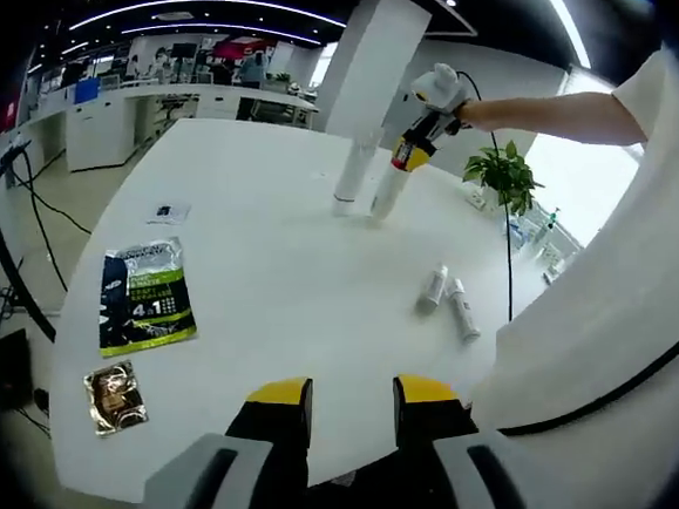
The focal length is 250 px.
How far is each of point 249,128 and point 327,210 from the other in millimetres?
613

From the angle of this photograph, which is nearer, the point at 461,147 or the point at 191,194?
the point at 191,194

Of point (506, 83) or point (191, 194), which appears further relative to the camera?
point (506, 83)

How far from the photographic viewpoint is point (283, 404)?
82mm

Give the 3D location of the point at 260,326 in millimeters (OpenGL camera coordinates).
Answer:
(-80, -72, -236)

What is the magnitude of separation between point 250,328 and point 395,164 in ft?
1.18

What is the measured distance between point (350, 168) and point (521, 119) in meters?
0.31

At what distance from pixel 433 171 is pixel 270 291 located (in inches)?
51.45

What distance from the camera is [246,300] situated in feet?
0.83

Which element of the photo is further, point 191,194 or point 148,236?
point 191,194

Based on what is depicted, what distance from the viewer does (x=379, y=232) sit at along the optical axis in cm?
47.4

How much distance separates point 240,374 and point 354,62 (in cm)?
290.8

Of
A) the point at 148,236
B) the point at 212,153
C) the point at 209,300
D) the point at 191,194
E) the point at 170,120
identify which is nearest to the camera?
the point at 209,300

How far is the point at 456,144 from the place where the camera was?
2.56 metres

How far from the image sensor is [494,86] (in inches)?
78.00

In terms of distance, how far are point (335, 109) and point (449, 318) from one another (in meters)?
2.73

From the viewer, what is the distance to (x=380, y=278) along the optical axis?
36.4cm

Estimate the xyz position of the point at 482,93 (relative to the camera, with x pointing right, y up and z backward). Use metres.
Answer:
(1.678, 1.965, -2.136)

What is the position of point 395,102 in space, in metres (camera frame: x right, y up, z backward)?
(0.821, 2.302, -3.169)

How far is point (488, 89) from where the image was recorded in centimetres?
205.9

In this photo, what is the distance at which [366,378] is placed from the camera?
22.8 cm

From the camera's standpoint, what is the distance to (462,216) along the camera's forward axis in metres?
0.80

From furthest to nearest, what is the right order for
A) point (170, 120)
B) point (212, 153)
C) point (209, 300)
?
1. point (170, 120)
2. point (212, 153)
3. point (209, 300)
